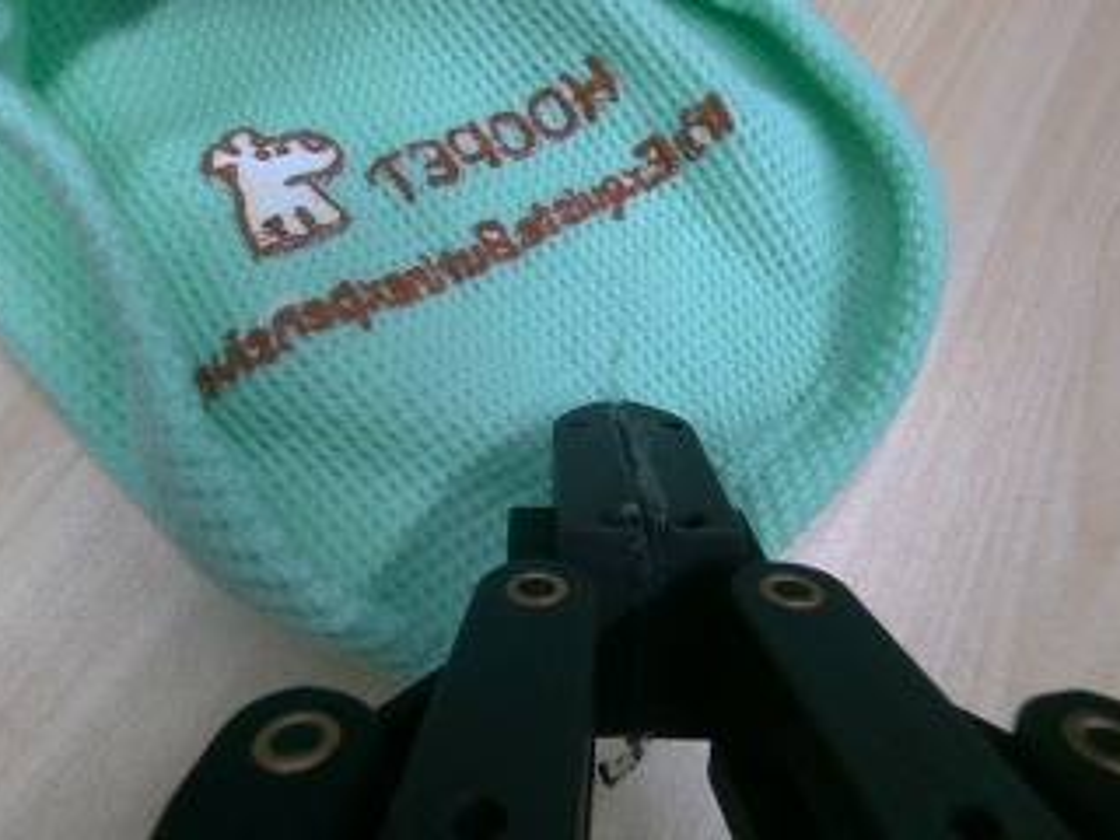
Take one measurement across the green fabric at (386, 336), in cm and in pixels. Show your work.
Real size ≈ 12.2 cm
Opposite edges: (1, 336), (925, 336)
Apparent size = 925 - 1 = 924 px
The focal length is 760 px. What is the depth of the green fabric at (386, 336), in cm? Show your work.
Depth = focal length · real size / apparent size = 760 · 12.2 / 924 = 10.0 cm
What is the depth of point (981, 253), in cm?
14.1
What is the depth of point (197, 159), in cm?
9.6
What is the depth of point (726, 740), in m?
0.072
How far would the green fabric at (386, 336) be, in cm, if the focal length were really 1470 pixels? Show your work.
Depth = focal length · real size / apparent size = 1470 · 12.2 / 924 = 19.4 cm
